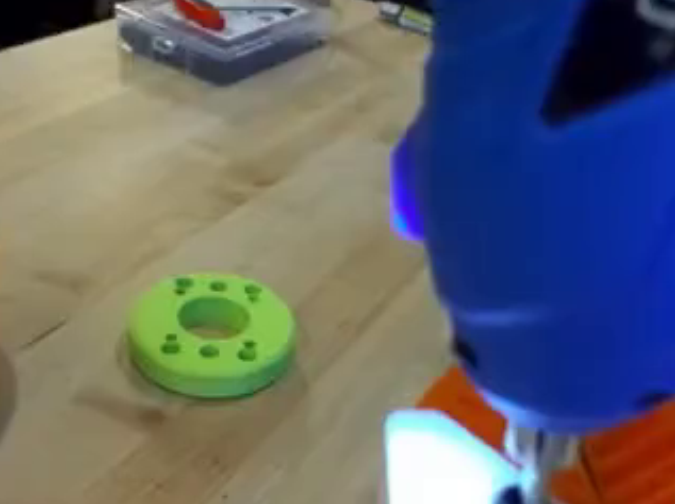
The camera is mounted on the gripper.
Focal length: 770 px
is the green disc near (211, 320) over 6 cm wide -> Yes.
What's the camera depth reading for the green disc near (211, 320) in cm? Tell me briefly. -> That's 43.0 cm.
